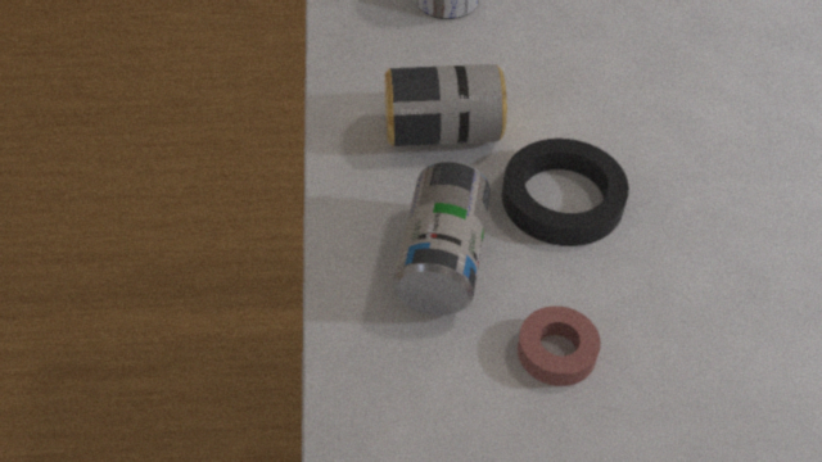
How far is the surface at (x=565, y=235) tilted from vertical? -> approximately 1 deg
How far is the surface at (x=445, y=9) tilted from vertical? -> approximately 0 deg
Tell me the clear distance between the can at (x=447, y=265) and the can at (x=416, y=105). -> approximately 5.5 cm
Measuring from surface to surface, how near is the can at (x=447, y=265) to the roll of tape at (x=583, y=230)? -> approximately 1.9 cm
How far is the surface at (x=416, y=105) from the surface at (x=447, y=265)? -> approximately 18.7 cm
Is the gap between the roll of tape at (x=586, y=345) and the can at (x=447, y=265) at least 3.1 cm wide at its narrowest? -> yes
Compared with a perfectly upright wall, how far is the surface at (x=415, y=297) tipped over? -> approximately 0 deg
